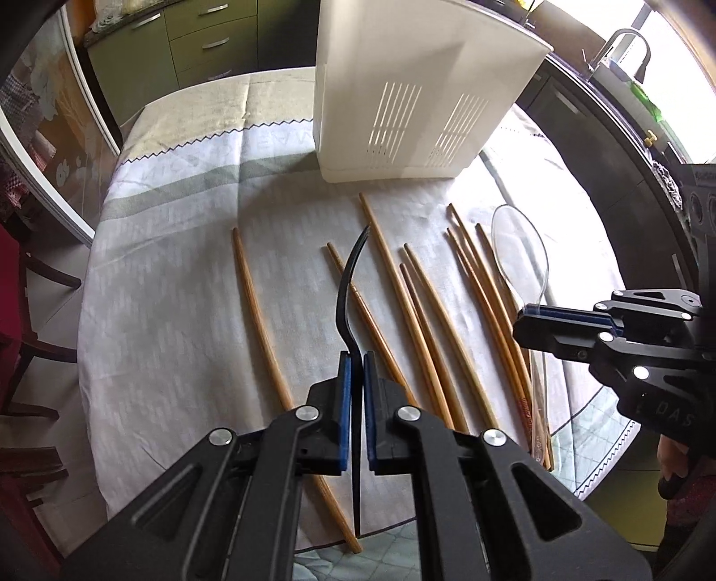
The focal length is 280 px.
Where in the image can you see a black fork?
(345, 285)

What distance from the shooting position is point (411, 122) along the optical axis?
155 millimetres

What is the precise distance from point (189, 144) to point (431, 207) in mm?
236

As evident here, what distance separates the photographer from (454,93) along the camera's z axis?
13.1 centimetres

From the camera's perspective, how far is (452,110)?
14.6 centimetres

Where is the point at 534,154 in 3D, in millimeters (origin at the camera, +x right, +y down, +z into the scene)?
(247, -191, 286)

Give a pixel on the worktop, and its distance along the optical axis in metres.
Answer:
(179, 313), 0.155 metres

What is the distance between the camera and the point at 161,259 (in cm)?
16.4

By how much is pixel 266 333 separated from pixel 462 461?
0.131 meters

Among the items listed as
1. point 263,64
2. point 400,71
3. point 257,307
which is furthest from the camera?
point 263,64

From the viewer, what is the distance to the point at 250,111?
0.746 feet

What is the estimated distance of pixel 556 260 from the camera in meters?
0.223

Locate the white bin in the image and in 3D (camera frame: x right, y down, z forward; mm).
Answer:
[416,90], at (36, -120, 128)

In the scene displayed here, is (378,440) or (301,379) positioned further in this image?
(301,379)

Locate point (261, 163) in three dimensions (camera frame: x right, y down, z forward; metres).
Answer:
(-0.080, -0.109, 0.204)

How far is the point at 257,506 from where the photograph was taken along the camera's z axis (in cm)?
4.5

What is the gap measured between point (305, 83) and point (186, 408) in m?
0.349

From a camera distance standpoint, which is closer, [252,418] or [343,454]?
[343,454]

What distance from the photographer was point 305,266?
180 mm

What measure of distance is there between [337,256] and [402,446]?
13.5 centimetres
